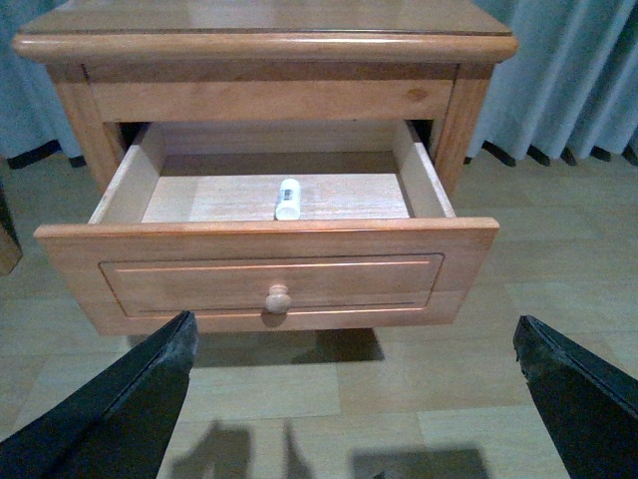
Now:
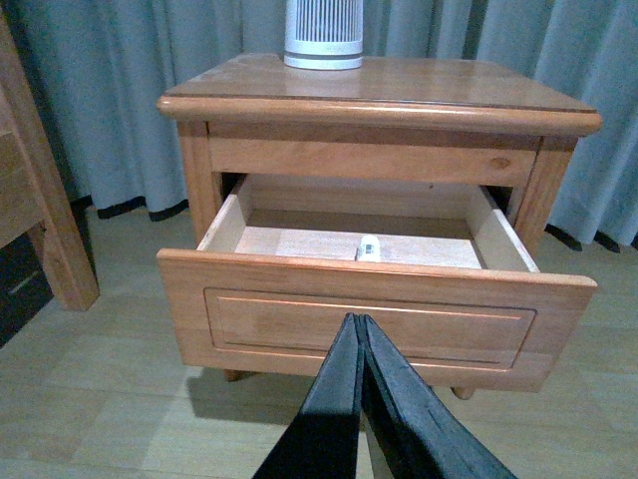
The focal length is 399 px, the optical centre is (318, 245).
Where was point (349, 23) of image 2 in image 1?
out of view
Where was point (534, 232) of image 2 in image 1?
[455, 164]
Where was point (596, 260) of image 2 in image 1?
[528, 175]
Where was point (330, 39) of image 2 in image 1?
out of view
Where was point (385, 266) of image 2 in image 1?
[288, 225]
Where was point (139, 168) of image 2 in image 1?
[44, 107]
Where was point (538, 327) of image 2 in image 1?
[448, 269]
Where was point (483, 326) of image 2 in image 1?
[395, 273]
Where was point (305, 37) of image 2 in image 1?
out of view
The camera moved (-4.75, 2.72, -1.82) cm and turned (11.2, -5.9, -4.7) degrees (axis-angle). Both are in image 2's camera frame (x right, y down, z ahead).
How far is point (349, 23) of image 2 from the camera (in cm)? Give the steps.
Match in image 1: out of view, so can't triangulate
Depth by eye ≈ 58.3 cm
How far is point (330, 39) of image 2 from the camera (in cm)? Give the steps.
Match in image 1: out of view, so can't triangulate
Depth by eye ≈ 58.5 cm
